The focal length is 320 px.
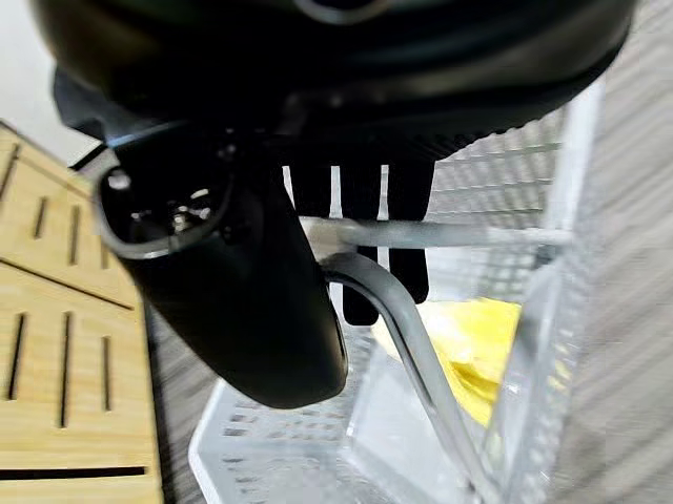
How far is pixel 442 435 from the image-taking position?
0.136 metres

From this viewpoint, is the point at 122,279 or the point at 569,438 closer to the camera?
the point at 569,438

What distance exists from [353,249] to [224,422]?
0.286 meters

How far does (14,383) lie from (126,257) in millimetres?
902

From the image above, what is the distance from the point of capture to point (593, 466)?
46.5 cm

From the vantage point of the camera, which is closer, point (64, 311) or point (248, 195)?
point (248, 195)

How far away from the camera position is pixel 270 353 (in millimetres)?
74

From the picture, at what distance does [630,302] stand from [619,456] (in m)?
0.243

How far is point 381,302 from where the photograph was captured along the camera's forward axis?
9.3cm

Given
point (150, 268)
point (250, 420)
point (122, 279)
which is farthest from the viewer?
point (122, 279)

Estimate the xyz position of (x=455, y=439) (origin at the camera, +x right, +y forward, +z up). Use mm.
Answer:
(52, 138, -77)

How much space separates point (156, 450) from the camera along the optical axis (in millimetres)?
793

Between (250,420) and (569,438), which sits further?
(569,438)

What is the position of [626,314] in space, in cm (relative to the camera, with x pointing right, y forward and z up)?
(48.6, 52.7, -8.7)

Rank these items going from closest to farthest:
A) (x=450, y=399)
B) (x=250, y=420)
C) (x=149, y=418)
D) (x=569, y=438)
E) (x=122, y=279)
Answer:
(x=450, y=399), (x=250, y=420), (x=569, y=438), (x=149, y=418), (x=122, y=279)

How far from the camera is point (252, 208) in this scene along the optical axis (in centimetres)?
6.2

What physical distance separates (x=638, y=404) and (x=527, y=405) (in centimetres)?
45.9

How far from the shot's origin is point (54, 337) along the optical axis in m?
0.788

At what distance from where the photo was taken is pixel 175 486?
0.765 meters

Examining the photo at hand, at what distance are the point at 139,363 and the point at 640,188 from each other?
128.0 centimetres

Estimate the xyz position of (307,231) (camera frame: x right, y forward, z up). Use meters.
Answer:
(-0.009, 0.101, 0.010)

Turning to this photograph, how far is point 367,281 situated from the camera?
94 mm

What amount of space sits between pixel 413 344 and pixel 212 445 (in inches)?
11.41
